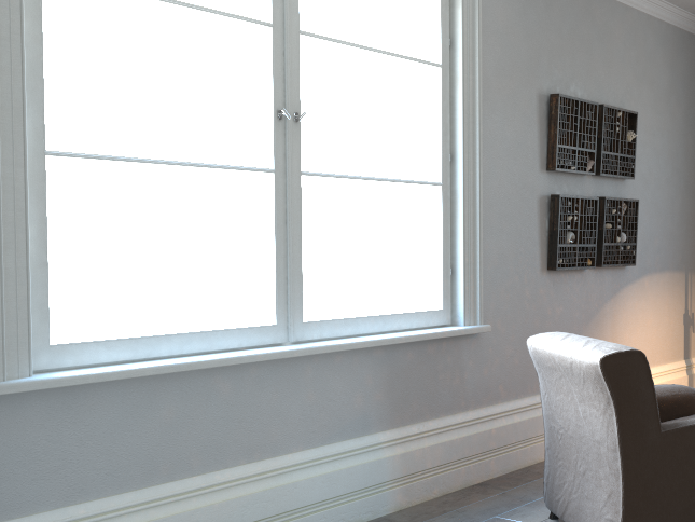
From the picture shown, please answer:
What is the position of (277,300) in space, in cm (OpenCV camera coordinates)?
(-27, 15, 372)

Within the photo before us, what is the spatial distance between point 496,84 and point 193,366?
2393 millimetres

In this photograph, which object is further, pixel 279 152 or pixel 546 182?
pixel 546 182

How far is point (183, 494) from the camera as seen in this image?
329cm

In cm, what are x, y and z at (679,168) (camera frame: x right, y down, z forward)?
(229, -64, 665)

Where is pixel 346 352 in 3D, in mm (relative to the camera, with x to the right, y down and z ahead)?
(-5, 381, 3980)

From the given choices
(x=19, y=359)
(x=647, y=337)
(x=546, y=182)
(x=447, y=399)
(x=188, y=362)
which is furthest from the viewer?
(x=647, y=337)

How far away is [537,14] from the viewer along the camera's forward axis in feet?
16.9

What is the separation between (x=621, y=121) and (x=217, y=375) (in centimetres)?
339

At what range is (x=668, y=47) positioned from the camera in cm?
649

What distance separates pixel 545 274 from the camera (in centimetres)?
525

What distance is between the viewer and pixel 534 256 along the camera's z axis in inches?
203

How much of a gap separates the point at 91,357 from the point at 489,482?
234 centimetres

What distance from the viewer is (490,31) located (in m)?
4.82

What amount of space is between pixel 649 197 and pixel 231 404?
3.79m

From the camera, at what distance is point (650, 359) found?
630 centimetres

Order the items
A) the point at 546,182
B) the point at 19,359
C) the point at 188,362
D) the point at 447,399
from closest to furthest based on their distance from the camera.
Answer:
the point at 19,359, the point at 188,362, the point at 447,399, the point at 546,182

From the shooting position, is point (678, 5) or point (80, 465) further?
point (678, 5)

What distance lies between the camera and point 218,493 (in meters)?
3.41

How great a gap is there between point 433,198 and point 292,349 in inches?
55.3

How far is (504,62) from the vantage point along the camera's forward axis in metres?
4.92

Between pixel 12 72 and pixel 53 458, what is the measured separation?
1.17 m

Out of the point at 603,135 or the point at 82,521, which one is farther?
the point at 603,135
